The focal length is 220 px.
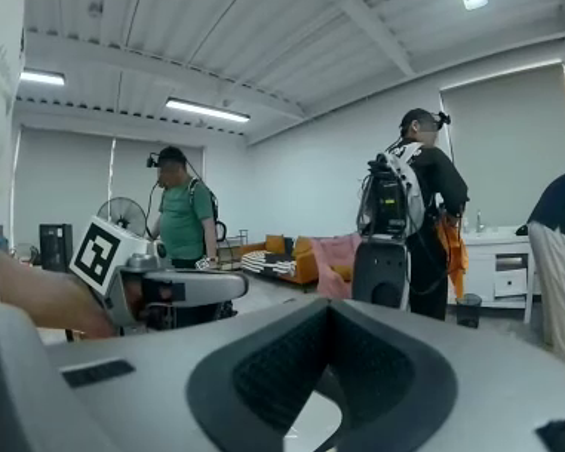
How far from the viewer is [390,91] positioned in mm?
2515

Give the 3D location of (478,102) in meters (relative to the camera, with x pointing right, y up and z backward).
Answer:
(2.269, 1.384, -1.720)

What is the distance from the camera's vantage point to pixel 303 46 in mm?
1919

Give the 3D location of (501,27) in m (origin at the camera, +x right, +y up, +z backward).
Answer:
(2.212, 1.996, -1.017)

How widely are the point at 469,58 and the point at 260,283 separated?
13.743 ft

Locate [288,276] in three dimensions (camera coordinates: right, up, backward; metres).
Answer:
(0.078, -0.749, -3.347)

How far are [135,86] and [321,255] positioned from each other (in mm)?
3384

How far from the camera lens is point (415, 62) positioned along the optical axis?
75.35 inches

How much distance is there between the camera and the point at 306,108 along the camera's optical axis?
346.4 centimetres

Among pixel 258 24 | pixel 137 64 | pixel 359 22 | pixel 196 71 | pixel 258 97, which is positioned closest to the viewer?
pixel 359 22

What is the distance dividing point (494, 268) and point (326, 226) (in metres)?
2.521

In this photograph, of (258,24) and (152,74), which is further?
(152,74)

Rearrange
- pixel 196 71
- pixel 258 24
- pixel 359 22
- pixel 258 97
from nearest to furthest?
pixel 359 22, pixel 258 24, pixel 196 71, pixel 258 97

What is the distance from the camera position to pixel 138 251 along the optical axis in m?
0.242

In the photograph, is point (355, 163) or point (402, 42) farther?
point (355, 163)

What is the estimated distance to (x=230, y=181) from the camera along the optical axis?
200.49 inches

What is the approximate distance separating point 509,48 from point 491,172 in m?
1.440

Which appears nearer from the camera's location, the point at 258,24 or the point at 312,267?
the point at 258,24

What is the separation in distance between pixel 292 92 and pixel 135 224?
10.632ft

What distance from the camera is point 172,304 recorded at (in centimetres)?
23.1

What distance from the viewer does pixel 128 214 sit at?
131.19 inches

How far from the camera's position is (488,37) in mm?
1191

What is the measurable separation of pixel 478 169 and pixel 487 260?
114.6cm
